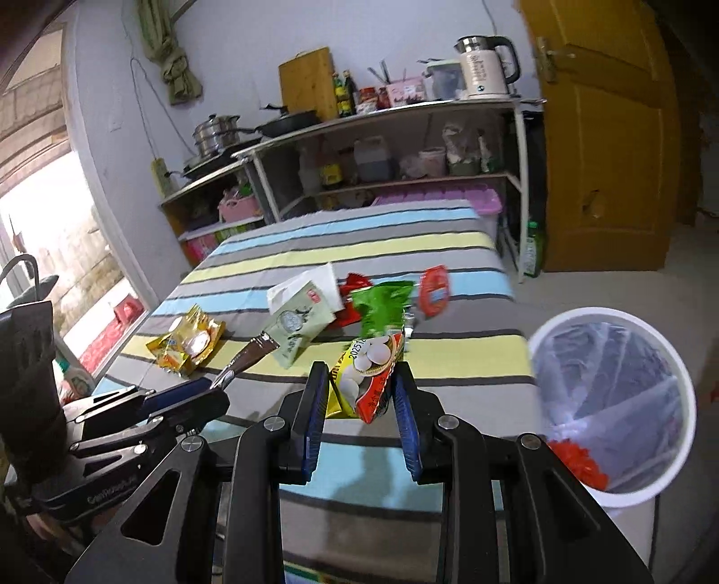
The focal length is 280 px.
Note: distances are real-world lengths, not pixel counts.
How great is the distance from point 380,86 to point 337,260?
1138mm

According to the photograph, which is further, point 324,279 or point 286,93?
point 286,93

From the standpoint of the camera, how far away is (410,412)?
3.43 inches

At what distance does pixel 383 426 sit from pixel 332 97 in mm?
1355

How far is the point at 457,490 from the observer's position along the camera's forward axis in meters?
0.052

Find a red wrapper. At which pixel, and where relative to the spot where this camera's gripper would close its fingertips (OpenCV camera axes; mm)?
(435,290), offset (71, -48, 123)

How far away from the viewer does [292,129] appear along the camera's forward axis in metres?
1.002

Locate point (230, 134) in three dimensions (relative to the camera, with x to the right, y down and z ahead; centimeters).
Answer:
(-63.3, -83.8, 108.5)

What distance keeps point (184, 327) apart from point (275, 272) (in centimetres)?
16.7

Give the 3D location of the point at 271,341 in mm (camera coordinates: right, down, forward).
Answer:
(-58, 26, 179)

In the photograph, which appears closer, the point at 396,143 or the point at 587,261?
the point at 587,261

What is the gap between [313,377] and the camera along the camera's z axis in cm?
10.7

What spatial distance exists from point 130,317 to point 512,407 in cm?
242.7

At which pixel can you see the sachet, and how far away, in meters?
[250,355], 0.169 meters

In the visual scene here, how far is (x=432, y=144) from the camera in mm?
1145

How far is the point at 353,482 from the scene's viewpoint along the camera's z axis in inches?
6.06

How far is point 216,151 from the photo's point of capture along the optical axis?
101.2cm

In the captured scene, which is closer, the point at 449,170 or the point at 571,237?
the point at 571,237

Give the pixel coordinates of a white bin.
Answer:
[674,404]

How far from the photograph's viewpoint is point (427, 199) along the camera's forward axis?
108.1 centimetres
